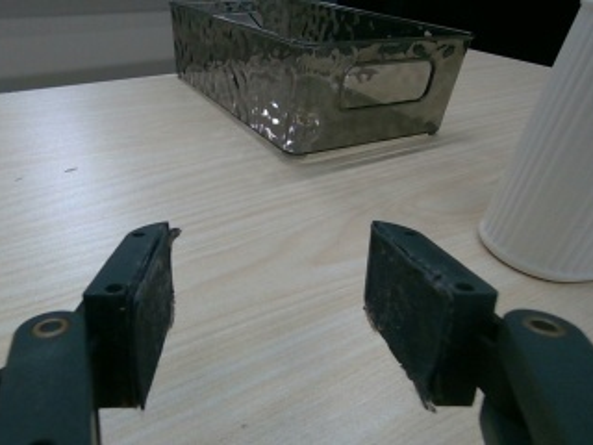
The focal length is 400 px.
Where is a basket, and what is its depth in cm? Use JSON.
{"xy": [310, 71], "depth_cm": 26.2}
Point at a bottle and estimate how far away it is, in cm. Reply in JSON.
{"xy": [573, 158], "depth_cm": 18.4}
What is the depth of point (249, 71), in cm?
31.8
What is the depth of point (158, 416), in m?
0.145
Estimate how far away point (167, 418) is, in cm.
14.5
